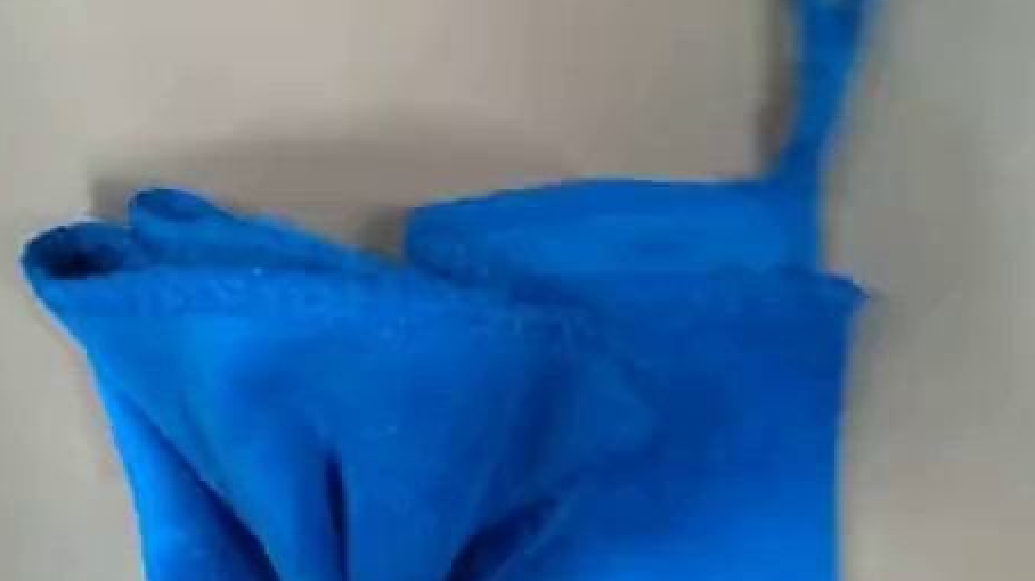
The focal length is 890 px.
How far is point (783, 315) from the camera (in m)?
0.14
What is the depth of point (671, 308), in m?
0.14
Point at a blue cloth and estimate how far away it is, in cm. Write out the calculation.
Pixel: (559, 418)
Edge pixels: (44, 299), (843, 338)
Size in the image = √((843 - 44)² + (338 - 299)²) = 800 px
Physical size ≈ 12.1 cm
Distance = focal length × physical size / size in the image = 890 × 12.1 / 800 = 13.5 cm
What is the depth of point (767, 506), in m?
0.14
